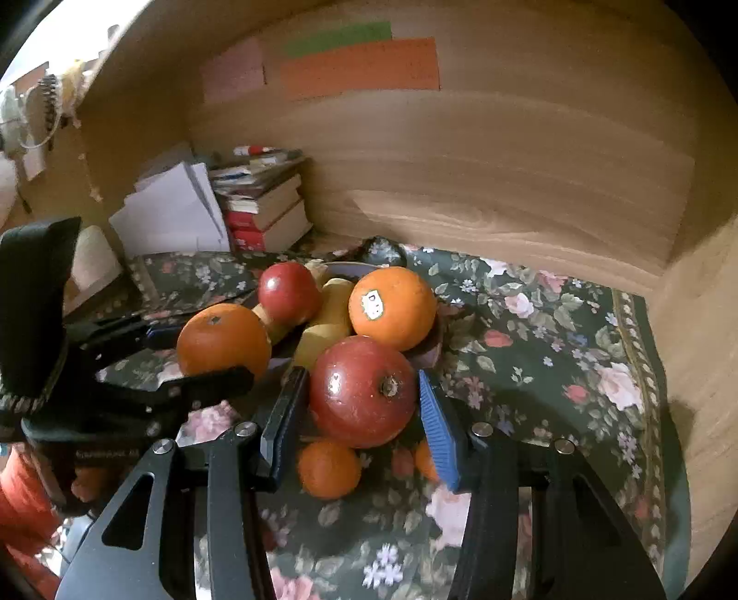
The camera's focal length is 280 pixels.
1. farther from camera: the surface at (390, 284) or the surface at (176, 139)? Format: JSON
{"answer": "surface at (176, 139)"}
2. Find how much deeper the surface at (134, 193) is than the surface at (159, 435) in this image. Measure in cm. Roughly is fine. Format: JSON
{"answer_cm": 25}
3. For the surface at (544, 213) and the surface at (251, 491), how much farther from the camera is the first? Measure in cm. Roughly is fine. Format: JSON
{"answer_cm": 21}
4. Does the surface at (446, 67) lie beyond 47 cm of the camera? Format: JSON
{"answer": false}
